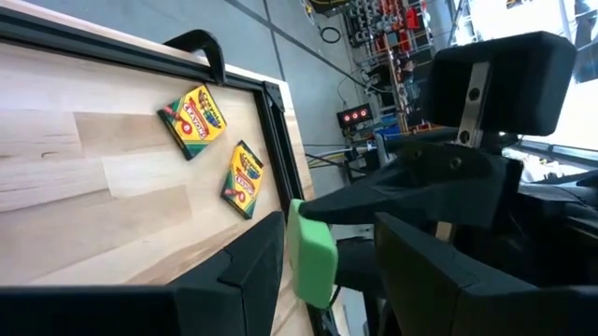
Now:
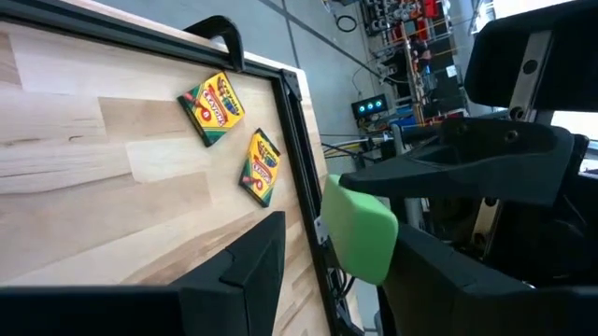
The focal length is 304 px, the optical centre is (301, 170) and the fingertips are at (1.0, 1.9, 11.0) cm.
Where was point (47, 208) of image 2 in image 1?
[17, 227]
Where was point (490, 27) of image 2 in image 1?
[440, 56]
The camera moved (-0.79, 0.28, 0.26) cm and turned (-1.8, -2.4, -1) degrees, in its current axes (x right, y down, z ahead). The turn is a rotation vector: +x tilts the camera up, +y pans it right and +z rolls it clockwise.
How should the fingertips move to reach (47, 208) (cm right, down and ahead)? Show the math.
Same point in image 1: (17, 227)
Lens distortion: small
Corrected for the turn = (17, 227) rotated by (1.8, 2.4, 1) degrees = (40, 211)
Parallax in x = 40 - 47 = -7 px, too small to triangulate
Depth ≈ 22.6 cm
Right of the camera ≈ -19.2 cm
Down from the camera ≈ 2.9 cm
Offset = (right, down, depth) - fingertips = (-19.2, 2.9, 22.6) - (1.0, 1.9, 11.0) = (-20.2, 1.0, 11.6) cm
If I closed now, would that point be between the fingertips? no
